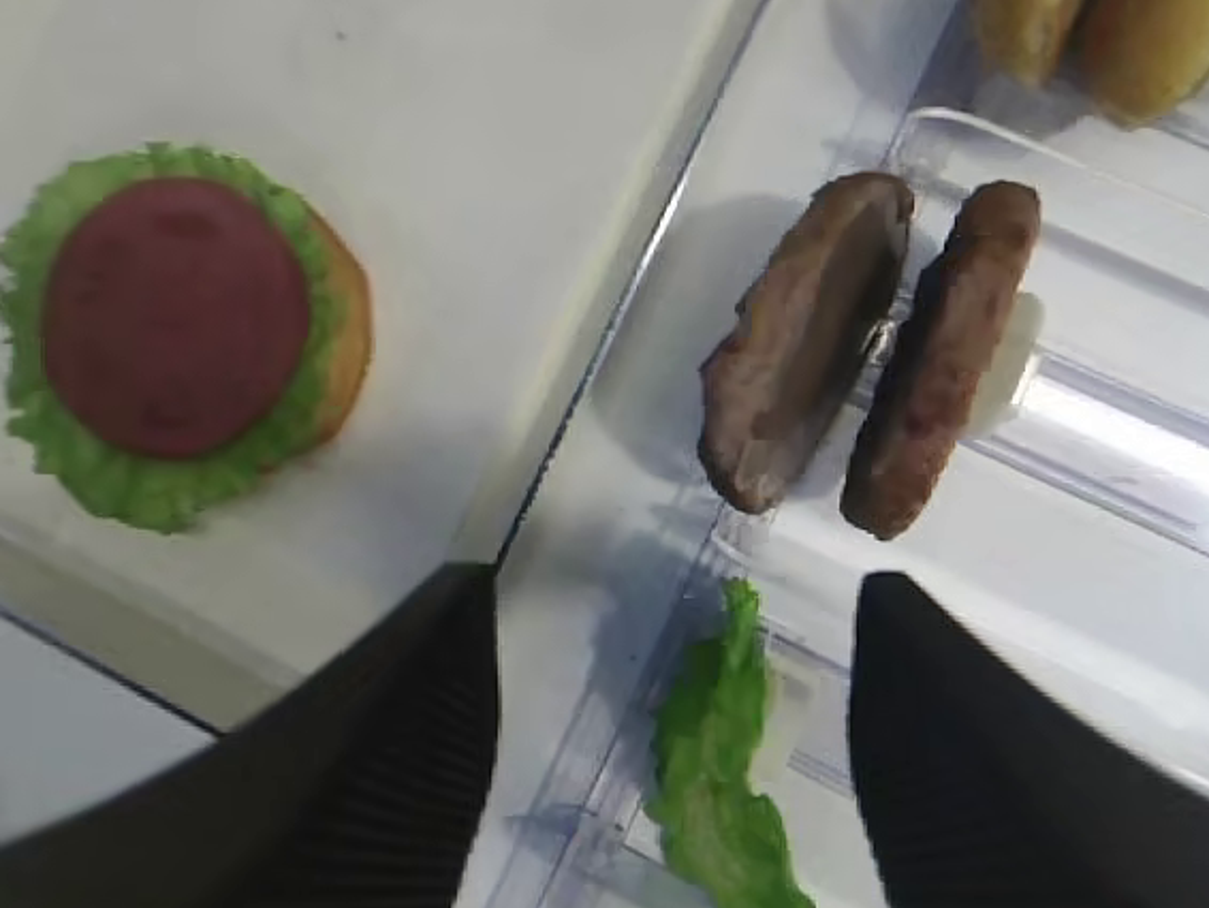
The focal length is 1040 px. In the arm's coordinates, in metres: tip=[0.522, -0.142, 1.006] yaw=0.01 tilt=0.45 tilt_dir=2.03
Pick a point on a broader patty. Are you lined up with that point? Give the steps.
Broader patty: pixel (178, 289)
Going straight down, the gripper lands at: (814, 506)
Gap right in the image ≈ -0.181 m
Gap up in the image ≈ 0.064 m
Image right, in the arm's axes = (cos(yaw), sin(yaw)) = (cos(0.01), sin(0.01)) = (1.000, 0.010)
Image up, in the arm's axes = (-sin(yaw), cos(yaw)) = (-0.010, 1.000)
Move = gap right · image right + gap up · image up = -0.181 · (1.000, 0.010) + 0.064 · (-0.010, 1.000) = (-0.182, 0.062) m
New position = tip + move = (0.522, -0.142) + (-0.182, 0.062) = (0.340, -0.080) m
Distance to move = √((-0.182)² + 0.062²) = 0.192 m
Lined up (within 0.02 m)? 0.192 ≥ 0.02, so no
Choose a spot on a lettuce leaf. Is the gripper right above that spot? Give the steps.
Lettuce leaf: pixel (116, 483)
Going straight down, the gripper lands at: (814, 506)
Gap right in the image ≈ -0.205 m
Gap up in the image ≈ 0.006 m
Image right, in the arm's axes = (cos(yaw), sin(yaw)) = (cos(0.01), sin(0.01)) = (1.000, 0.010)
Image up, in the arm's axes = (-sin(yaw), cos(yaw)) = (-0.010, 1.000)
Move = gap right · image right + gap up · image up = -0.205 · (1.000, 0.010) + 0.006 · (-0.010, 1.000) = (-0.205, 0.004) m
New position = tip + move = (0.522, -0.142) + (-0.205, 0.004) = (0.317, -0.138) m
Distance to move = √((-0.205)² + 0.004²) = 0.205 m
Lined up (within 0.02 m)? 0.205 ≥ 0.02, so no
